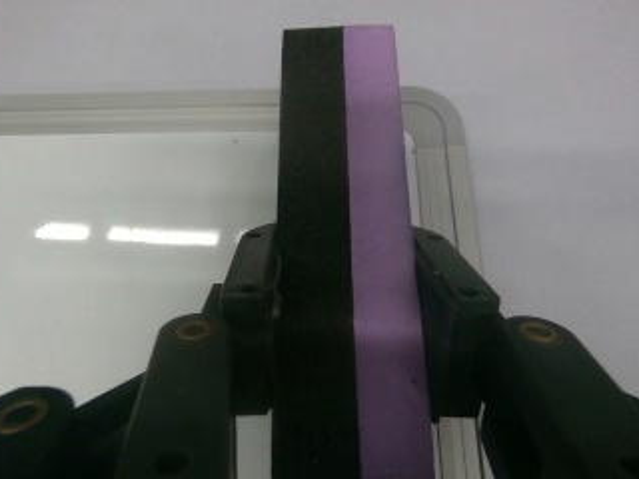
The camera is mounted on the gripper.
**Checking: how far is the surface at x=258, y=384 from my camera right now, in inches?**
roughly 3.0 inches

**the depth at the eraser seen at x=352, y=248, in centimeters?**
roughly 8.9 centimeters

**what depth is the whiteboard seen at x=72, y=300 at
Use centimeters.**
roughly 13.6 centimeters

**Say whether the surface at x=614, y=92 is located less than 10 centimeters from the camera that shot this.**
no

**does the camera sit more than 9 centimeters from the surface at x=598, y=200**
yes

